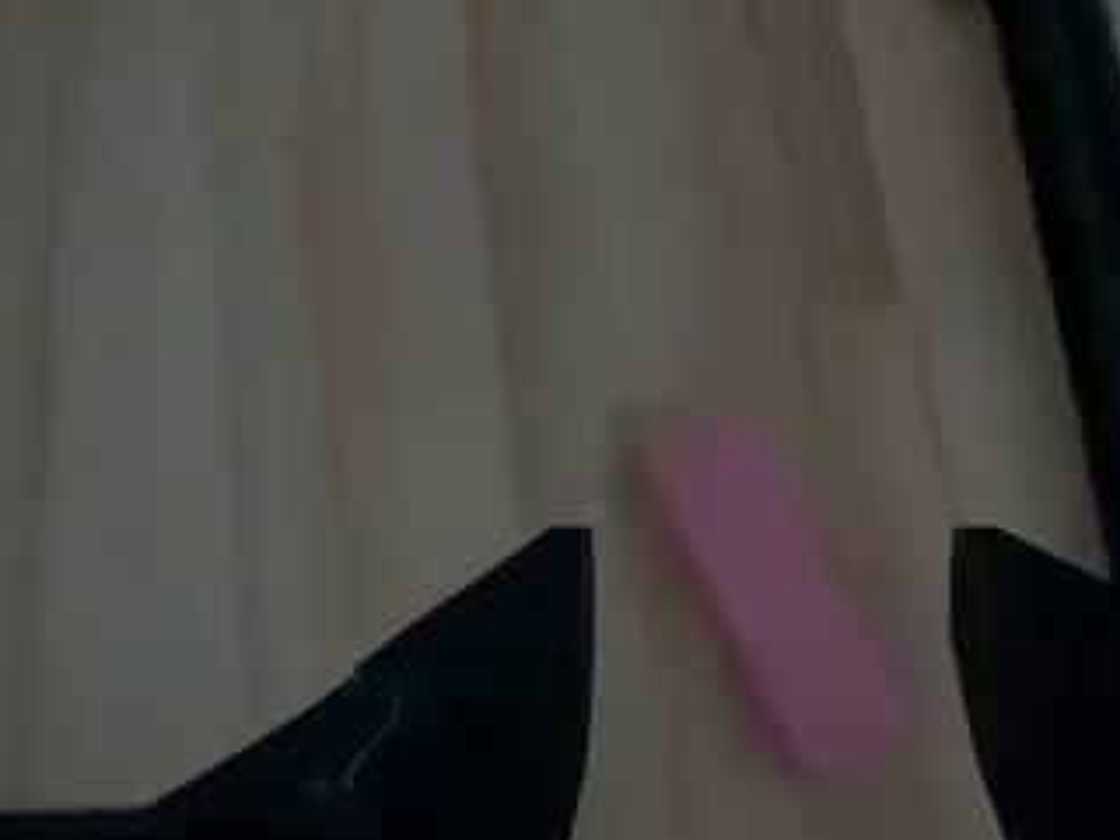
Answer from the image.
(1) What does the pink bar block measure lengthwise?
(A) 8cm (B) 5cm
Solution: (A) 8cm
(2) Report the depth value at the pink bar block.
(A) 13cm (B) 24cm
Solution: (B) 24cm
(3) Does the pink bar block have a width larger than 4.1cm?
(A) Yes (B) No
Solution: (B) No
